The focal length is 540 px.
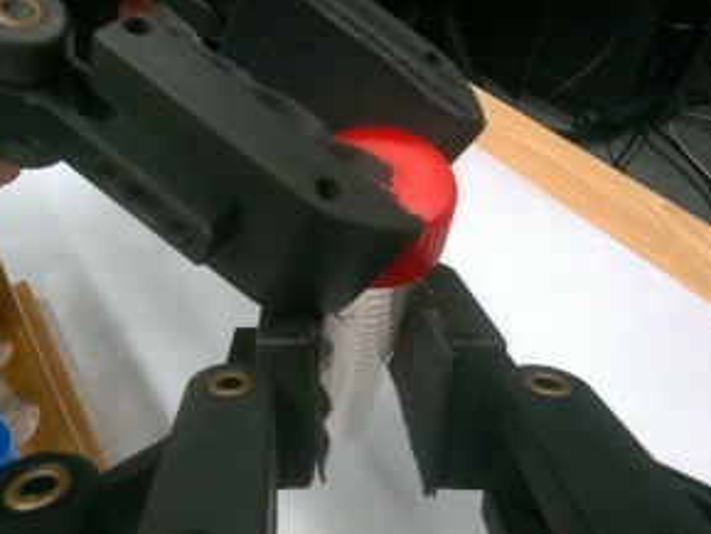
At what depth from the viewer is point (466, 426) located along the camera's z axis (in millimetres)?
90

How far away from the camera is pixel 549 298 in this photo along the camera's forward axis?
32.3 cm

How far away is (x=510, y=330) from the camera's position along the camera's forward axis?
0.998 feet

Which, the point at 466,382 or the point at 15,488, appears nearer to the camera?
the point at 15,488

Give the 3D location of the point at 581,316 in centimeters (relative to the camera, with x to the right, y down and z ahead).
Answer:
(12.7, 2.8, 31.6)

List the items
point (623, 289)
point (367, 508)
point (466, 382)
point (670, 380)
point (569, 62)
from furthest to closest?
point (569, 62), point (623, 289), point (670, 380), point (367, 508), point (466, 382)

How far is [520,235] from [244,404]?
312 millimetres

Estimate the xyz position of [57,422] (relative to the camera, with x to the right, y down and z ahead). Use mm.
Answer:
(-91, 48, 155)

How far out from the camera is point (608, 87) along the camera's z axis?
1.472 metres

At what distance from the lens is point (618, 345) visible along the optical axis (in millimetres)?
304

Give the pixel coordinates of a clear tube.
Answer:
(357,348)

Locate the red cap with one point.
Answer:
(424, 205)

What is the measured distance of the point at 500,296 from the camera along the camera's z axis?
1.053 feet

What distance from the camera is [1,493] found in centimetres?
5.8

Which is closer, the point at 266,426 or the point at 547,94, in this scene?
the point at 266,426

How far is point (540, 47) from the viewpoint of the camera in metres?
1.432

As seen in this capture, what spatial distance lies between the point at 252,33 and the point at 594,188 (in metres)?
0.409

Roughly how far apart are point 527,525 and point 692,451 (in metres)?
0.233

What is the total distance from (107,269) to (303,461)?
0.264 meters
